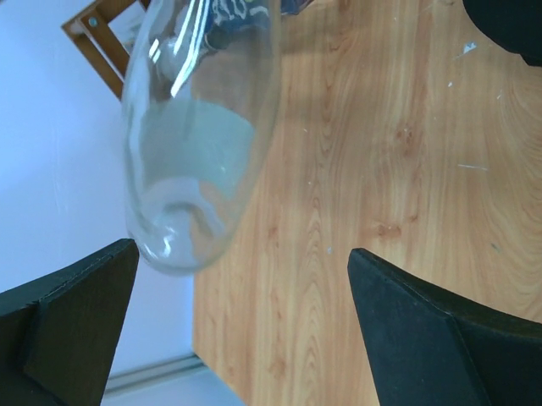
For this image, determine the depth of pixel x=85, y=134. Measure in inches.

23 in

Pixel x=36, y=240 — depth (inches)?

22 in

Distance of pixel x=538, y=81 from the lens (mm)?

263 mm

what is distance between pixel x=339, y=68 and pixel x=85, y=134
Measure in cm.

42 cm

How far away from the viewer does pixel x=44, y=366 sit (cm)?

8 cm

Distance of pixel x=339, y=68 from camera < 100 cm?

yes

